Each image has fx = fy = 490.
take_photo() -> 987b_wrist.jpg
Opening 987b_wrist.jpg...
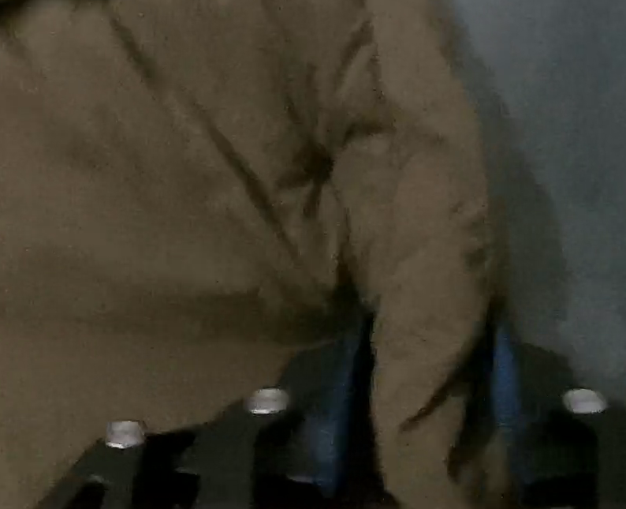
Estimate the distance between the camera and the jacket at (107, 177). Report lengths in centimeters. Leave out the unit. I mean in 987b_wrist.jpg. 14.1
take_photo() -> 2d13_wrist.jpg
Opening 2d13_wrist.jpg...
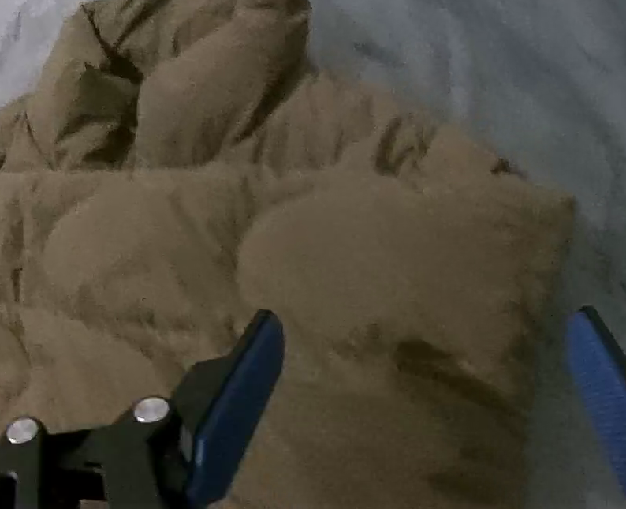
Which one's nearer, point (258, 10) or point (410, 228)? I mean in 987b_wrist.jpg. point (410, 228)
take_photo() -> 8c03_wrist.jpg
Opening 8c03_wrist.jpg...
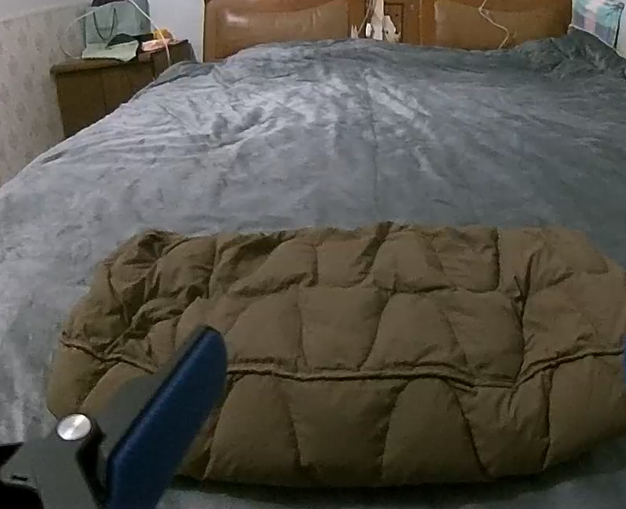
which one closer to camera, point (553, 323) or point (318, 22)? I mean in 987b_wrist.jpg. point (318, 22)
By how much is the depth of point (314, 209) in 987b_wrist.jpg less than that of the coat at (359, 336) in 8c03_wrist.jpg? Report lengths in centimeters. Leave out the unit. 22.1
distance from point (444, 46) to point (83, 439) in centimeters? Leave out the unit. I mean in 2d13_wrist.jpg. 30.1
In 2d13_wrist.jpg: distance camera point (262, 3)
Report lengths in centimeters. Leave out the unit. 26.3
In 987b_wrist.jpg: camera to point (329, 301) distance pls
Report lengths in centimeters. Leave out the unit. 12.8
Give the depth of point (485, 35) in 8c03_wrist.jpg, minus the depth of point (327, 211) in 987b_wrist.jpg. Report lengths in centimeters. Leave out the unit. 170.5
